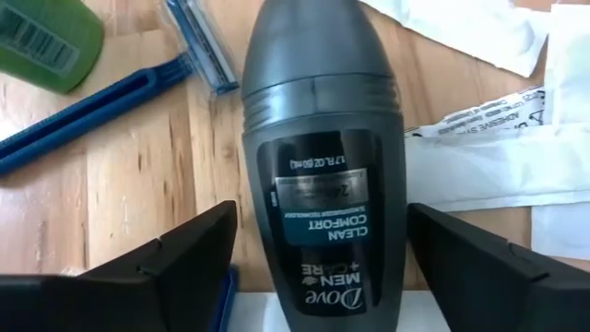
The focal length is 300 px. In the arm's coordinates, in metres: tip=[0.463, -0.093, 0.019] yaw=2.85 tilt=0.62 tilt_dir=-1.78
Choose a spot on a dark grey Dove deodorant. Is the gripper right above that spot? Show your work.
Dark grey Dove deodorant: pixel (323, 175)
Spot straight below the gripper: (324, 220)
Offset right in the image ≈ -0.001 m
Offset up in the image ≈ 0.008 m
Image right, in the arm's axes = (cos(yaw), sin(yaw)) = (cos(2.85), sin(2.85)) = (-0.958, 0.287)
Image up, in the arm's axes = (-sin(yaw), cos(yaw)) = (-0.287, -0.958)
Move = offset right × image right + offset up × image up = -0.001 × (-0.958, 0.287) + 0.008 × (-0.287, -0.958) = (-0.001, -0.008) m
New position = tip + move = (0.463, -0.093) + (-0.001, -0.008) = (0.462, -0.101) m
Distance to move = √((-0.001)² + (-0.008)²) = 0.008 m
Lined up (within 0.02 m)? 0.008 < 0.02, so yes
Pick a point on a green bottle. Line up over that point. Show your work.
Green bottle: pixel (46, 37)
Spot straight below the gripper: (324, 220)
Offset right in the image ≈ -0.098 m
Offset up in the image ≈ 0.062 m
Image right, in the arm's axes = (cos(yaw), sin(yaw)) = (cos(2.85), sin(2.85)) = (-0.958, 0.287)
Image up, in the arm's axes = (-sin(yaw), cos(yaw)) = (-0.287, -0.958)
Move = offset right × image right + offset up × image up = -0.098 × (-0.958, 0.287) + 0.062 × (-0.287, -0.958) = (0.076, -0.088) m
New position = tip + move = (0.463, -0.093) + (0.076, -0.088) = (0.539, -0.181) m
Distance to move = √(0.076² + (-0.088)²) = 0.116 m
Lined up already (within 0.02 m)? 0.116 ≥ 0.02, so no
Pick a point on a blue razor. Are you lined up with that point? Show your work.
Blue razor: pixel (101, 106)
Spot straight below the gripper: (324, 220)
Offset right in the image ≈ -0.086 m
Offset up in the image ≈ 0.044 m
Image right, in the arm's axes = (cos(yaw), sin(yaw)) = (cos(2.85), sin(2.85)) = (-0.958, 0.287)
Image up, in the arm's axes = (-sin(yaw), cos(yaw)) = (-0.287, -0.958)
Move = offset right × image right + offset up × image up = -0.086 × (-0.958, 0.287) + 0.044 × (-0.287, -0.958) = (0.070, -0.067) m
New position = tip + move = (0.463, -0.093) + (0.070, -0.067) = (0.533, -0.160) m
Distance to move = √(0.070² + (-0.067)²) = 0.097 m
Lined up (within 0.02 m)? 0.097 ≥ 0.02, so no
